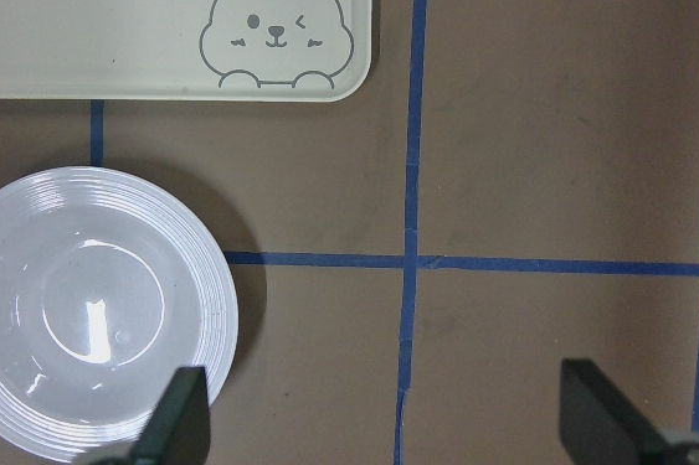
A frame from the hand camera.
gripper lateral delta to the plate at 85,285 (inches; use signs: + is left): +8.2
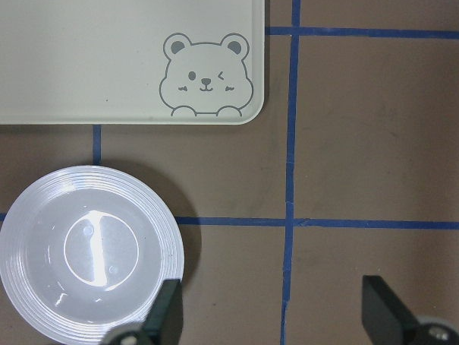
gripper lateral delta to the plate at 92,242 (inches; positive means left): +8.1
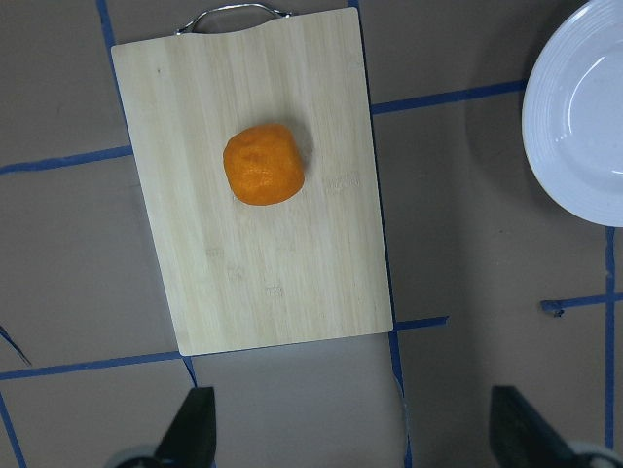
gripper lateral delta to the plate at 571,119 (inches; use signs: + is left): -9.3
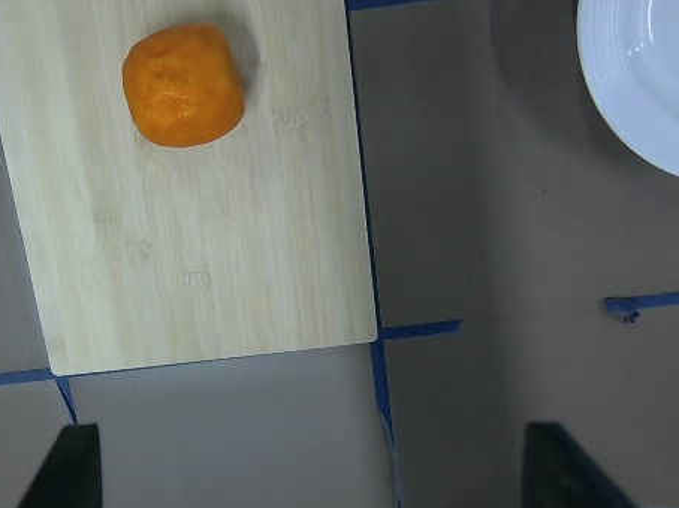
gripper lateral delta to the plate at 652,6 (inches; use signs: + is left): -9.4
